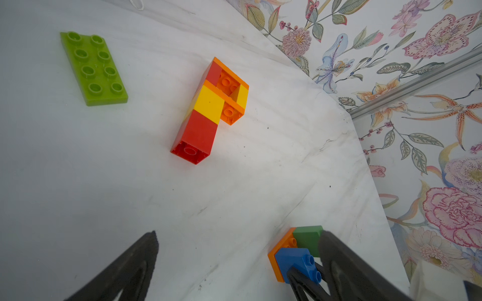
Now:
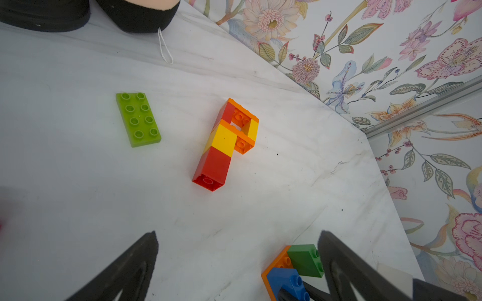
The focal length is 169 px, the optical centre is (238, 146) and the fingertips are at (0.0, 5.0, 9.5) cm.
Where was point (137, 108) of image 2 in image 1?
[93, 55]
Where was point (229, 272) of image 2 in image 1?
[217, 253]
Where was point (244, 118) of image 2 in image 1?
[232, 84]
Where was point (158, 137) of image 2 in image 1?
[124, 96]
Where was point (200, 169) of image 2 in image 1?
[180, 136]
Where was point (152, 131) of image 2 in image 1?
[115, 86]
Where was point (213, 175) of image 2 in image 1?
[197, 144]
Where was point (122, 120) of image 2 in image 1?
[70, 67]
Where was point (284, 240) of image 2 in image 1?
[275, 217]
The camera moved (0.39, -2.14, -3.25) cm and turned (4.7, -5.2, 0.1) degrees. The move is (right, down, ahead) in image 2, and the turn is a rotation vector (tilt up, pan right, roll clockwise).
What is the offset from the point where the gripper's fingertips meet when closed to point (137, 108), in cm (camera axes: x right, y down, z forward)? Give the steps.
Match in image 1: (93, 55)
Lens distortion: small
Corrected for the turn = (93, 55) rotated by (-4.7, 5.2, -0.1) degrees = (122, 78)
Parallax in y = 78 - 108 = -30 px
Pixels from centre = 78 - 146 = -68 px
Depth = (focal length × move down - pixels from centre × move ahead) / parallax = (169 × (-2.14) - (-68) × (-3.25)) / (-30) = (-361.66 - 221) / (-30) = -582.66 / (-30) = 19.4 cm
Right of the camera ≈ -11.6 cm
Down from the camera ≈ -4.0 cm
Offset = (right, down, depth) - fingertips = (-11.6, -4.0, 19.4) - (0.0, 5.0, 9.5) = (-11.6, -9.0, 9.9) cm
Between the fingers? no
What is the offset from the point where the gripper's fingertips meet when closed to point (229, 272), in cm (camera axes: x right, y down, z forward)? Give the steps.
Match in image 1: (217, 253)
Lens distortion: small
Corrected for the turn = (217, 253) rotated by (-4.7, 5.2, -0.1) degrees = (232, 273)
Parallax in x = 232 - 229 = 3 px, too small to triangulate
Depth ≈ 19.7 cm
Right of the camera ≈ -1.1 cm
Down from the camera ≈ 13.7 cm
Offset = (right, down, depth) - fingertips = (-1.1, 13.7, 19.7) - (0.0, 5.0, 9.5) = (-1.1, 8.7, 10.2) cm
Between the fingers? no
